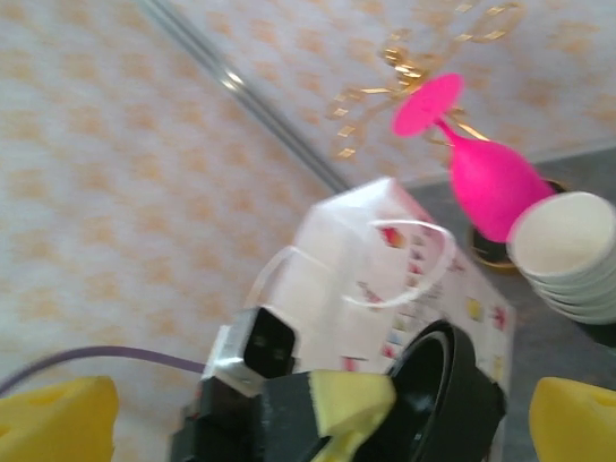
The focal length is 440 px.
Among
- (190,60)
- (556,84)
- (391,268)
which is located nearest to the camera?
(391,268)

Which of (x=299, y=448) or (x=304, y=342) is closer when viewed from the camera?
(x=299, y=448)

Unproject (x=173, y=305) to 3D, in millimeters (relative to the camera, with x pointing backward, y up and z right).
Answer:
(-823, -137, -246)

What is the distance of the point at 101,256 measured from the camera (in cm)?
75.6

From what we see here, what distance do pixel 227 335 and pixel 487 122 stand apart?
2.024ft

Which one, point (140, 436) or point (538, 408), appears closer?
point (538, 408)

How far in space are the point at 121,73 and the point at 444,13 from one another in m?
0.559

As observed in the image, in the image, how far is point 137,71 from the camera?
818 millimetres

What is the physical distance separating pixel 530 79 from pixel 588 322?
392 millimetres

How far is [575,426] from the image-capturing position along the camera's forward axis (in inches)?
3.00

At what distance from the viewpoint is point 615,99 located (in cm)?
58.8

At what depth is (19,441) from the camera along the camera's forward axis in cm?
6.7

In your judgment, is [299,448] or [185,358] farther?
[185,358]

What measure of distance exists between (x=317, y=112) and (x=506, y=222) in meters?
0.556

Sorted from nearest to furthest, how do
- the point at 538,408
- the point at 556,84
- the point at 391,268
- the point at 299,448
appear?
the point at 538,408, the point at 299,448, the point at 391,268, the point at 556,84

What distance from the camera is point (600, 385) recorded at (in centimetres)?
43.6

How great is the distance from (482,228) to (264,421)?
0.335 metres

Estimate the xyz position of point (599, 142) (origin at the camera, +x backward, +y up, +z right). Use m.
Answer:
(-0.632, 0.131, 0.430)

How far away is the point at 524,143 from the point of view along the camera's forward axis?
0.721 meters

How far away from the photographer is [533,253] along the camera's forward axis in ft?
1.243

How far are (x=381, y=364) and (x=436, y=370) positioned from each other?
18.9cm

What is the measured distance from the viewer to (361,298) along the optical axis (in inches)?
14.66

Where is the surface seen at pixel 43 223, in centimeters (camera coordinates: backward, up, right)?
(-71.2, 1.2, -41.8)
